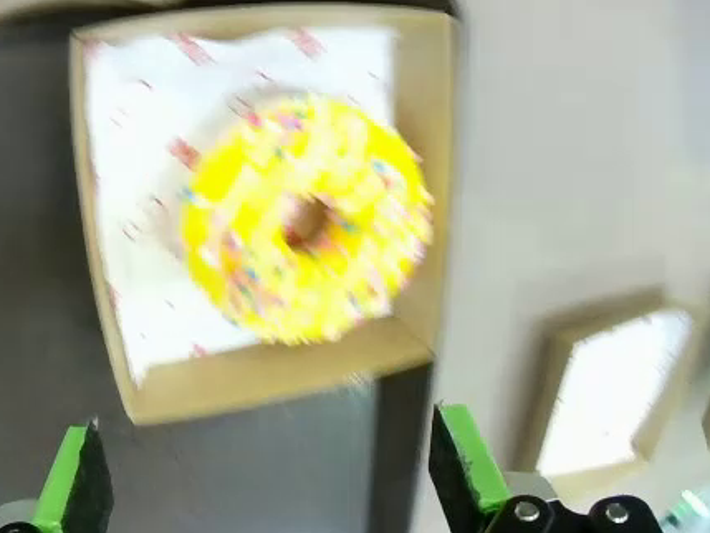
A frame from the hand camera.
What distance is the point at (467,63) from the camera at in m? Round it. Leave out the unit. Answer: 0.26
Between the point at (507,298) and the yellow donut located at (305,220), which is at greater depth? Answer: point at (507,298)
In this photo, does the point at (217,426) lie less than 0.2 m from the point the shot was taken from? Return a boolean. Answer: False
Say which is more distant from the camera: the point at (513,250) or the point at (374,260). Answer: point at (513,250)
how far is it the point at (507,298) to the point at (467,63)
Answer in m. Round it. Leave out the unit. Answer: 0.13
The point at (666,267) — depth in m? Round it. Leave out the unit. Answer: 0.38
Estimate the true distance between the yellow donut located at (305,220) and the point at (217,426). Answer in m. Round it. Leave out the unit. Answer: 0.12
